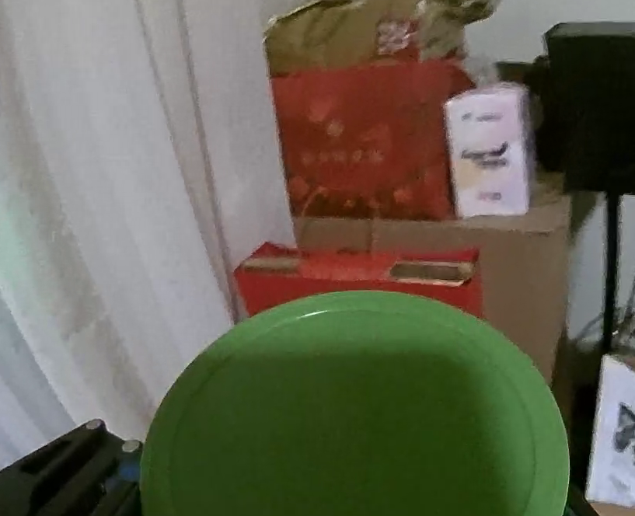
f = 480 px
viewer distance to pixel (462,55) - 24 inches
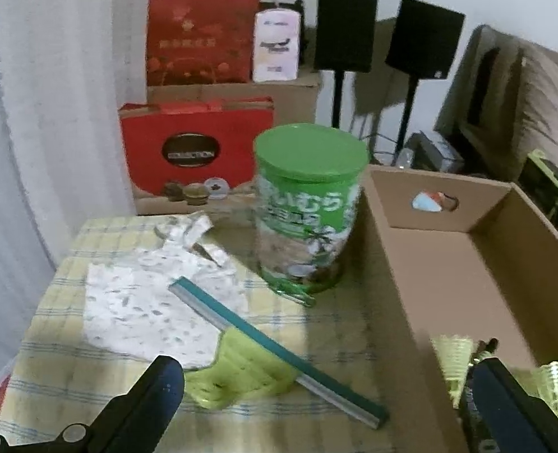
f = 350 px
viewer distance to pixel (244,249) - 16 inches
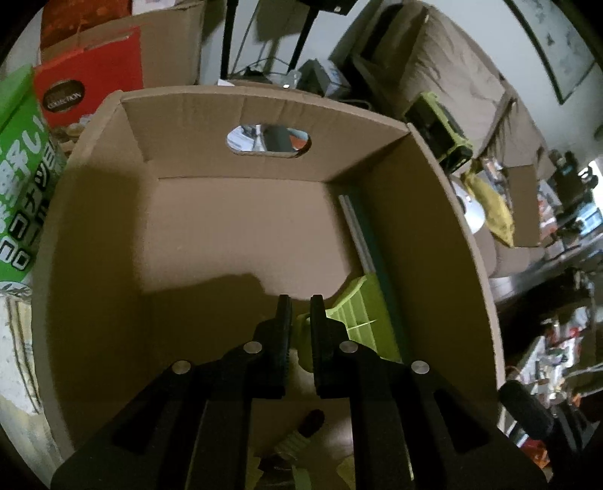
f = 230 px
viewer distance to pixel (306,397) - 5 inches
